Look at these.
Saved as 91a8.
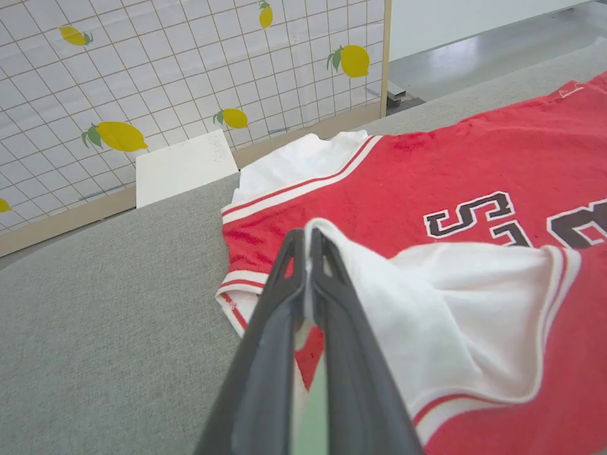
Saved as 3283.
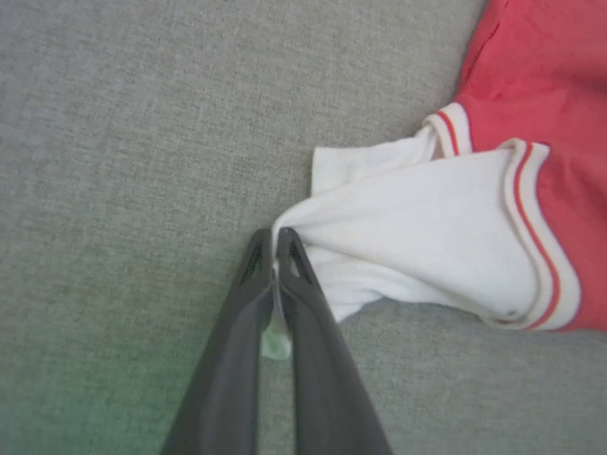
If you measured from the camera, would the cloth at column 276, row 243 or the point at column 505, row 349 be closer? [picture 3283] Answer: cloth at column 276, row 243
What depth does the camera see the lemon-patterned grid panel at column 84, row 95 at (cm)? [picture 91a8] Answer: 60.6
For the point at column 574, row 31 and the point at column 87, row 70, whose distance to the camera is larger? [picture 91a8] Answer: point at column 574, row 31
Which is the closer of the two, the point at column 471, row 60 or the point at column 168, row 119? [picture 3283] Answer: point at column 168, row 119
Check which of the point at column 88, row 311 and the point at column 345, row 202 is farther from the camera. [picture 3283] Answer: point at column 345, row 202
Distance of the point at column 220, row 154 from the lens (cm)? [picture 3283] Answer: 10.7
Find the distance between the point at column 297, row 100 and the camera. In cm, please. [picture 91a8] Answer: 79.6
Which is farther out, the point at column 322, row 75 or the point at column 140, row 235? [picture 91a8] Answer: point at column 322, row 75
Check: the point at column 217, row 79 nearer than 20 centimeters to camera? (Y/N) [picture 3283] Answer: Y.
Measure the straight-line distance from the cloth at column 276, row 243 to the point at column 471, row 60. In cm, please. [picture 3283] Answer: 13.2
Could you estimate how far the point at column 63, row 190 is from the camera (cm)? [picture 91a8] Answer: 73.1
